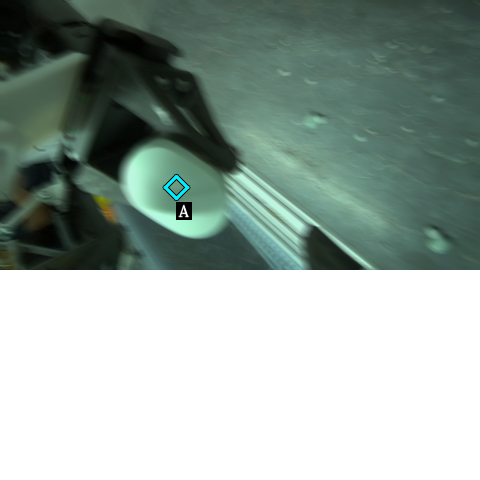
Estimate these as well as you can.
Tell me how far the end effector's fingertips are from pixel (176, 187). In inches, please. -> About 1.1 inches.
